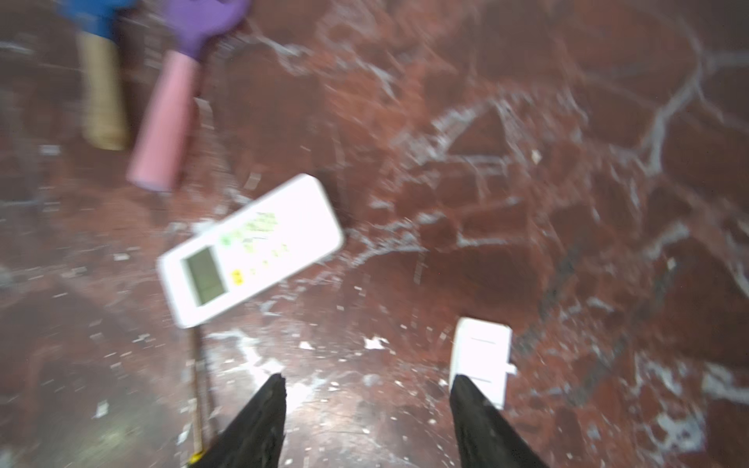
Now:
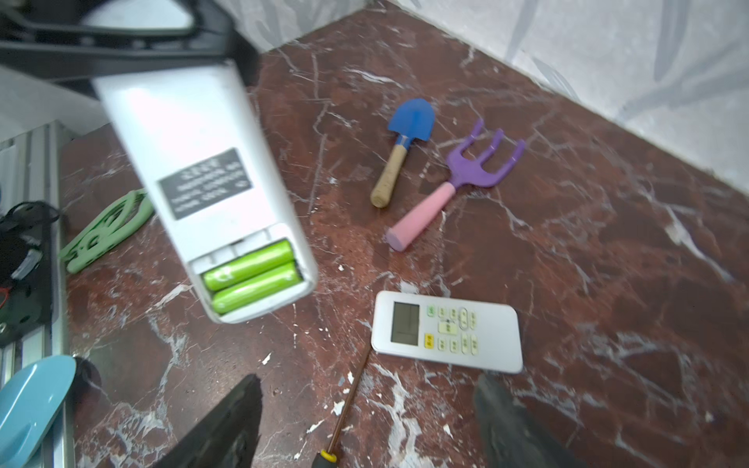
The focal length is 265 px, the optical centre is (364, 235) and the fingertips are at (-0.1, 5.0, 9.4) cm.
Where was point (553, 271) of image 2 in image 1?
[348, 93]
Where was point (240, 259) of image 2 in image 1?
out of view
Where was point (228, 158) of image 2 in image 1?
out of view
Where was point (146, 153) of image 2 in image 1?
out of view
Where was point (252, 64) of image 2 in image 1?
out of view
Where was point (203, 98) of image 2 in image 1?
out of view
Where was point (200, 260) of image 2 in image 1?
out of view
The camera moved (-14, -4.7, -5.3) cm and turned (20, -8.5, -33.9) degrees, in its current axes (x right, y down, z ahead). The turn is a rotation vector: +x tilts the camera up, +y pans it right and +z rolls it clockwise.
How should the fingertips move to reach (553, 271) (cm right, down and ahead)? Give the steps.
Match in image 1: (348, 93)
Lens distortion: small
Corrected for the turn = (348, 93) rotated by (-20, 8.5, 33.9) degrees = (435, 215)
Parallax in x = 435 - 553 = -118 px
Pixels from centre = 435 - 364 = 71 px
Depth = (focal length * move right - pixels from centre * move ahead) / parallax = (265 * (-14) - 71 * (-5.3)) / (-118) = (-3710 - (-376.3)) / (-118) = -3333.7 / (-118) = 28.3 cm
Right of the camera: about 20.3 cm
Down from the camera: about 3.6 cm
From the fingertips = (right, down, depth) - fingertips = (20.3, 3.6, 28.3) - (-0.1, 5.0, 9.4) = (20.4, -1.4, 18.9) cm
Would closing now pinch that exact spot? no
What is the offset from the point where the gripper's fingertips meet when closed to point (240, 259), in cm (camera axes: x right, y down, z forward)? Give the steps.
Match in image 1: out of view, so can't triangulate
Depth by eye: about 11.8 cm
Right of the camera = (x - centre x) * depth / focal length = (240 - 364) * 11.8 / 265 = -5.5 cm
Down from the camera = (y - centre y) * depth / focal length = (259 - 235) * 11.8 / 265 = 1.1 cm
From the fingertips = (right, down, depth) - fingertips = (-5.5, 1.1, 11.8) - (-0.1, 5.0, 9.4) = (-5.4, -3.9, 2.4) cm
Would closing now pinch that exact spot? no
